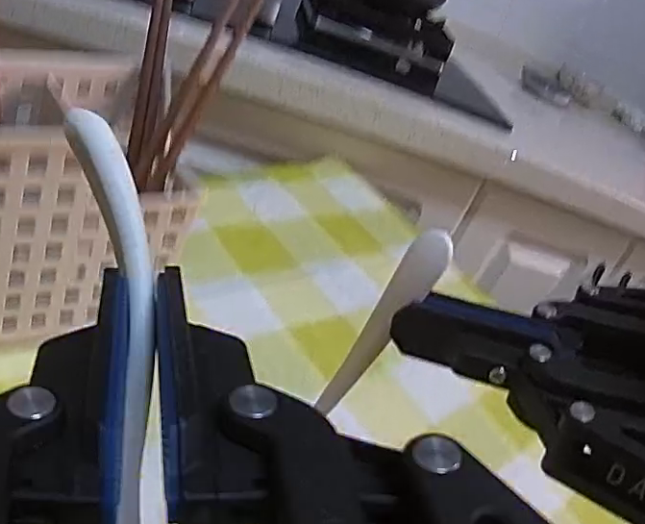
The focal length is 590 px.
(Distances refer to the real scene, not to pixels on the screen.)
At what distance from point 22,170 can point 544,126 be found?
805mm

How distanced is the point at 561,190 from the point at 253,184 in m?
0.396

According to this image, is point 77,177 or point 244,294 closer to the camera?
point 77,177

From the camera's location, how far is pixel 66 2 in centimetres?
51.3

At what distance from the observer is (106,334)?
0.316 feet

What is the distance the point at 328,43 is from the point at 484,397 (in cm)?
48.2

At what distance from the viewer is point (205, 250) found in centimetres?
45.1

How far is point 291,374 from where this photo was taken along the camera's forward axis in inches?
15.34

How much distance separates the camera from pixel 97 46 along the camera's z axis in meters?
0.535

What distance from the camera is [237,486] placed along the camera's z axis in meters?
0.075

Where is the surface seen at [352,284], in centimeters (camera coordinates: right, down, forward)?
(2.5, 1.9, 49.8)

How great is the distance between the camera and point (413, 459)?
0.257 ft

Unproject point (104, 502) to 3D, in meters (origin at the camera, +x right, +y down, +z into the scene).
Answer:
(-0.026, 0.032, 0.069)

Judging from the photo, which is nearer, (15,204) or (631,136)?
(15,204)

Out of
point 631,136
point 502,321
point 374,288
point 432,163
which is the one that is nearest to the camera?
point 502,321

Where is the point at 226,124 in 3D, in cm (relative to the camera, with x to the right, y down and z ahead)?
(-10.4, -15.0, 62.9)

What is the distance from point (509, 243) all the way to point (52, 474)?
762 mm

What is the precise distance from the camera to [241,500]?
74 mm

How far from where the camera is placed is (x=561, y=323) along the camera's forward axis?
0.617ft

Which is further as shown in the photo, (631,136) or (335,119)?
(631,136)

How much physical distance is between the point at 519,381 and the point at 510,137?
1.992 ft

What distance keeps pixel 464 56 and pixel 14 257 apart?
0.960 meters

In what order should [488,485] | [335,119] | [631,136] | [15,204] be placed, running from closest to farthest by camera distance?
[488,485] → [15,204] → [335,119] → [631,136]
